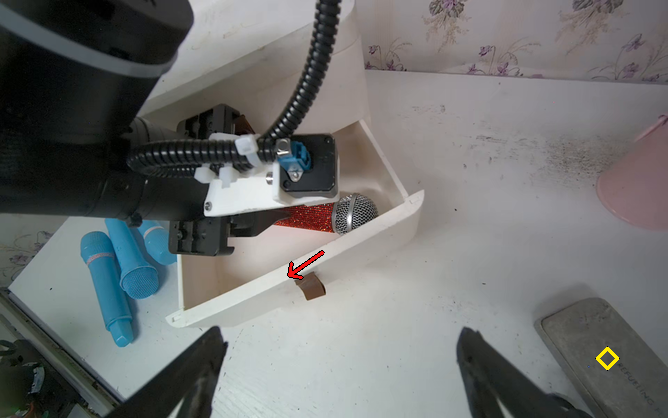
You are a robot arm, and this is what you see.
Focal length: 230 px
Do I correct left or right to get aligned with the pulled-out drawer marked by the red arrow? left
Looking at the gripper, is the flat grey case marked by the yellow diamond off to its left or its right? right
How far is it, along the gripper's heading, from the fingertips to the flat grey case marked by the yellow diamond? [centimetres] approximately 8.1cm
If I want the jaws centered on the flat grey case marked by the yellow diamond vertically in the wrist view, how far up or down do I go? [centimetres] 13.6cm down
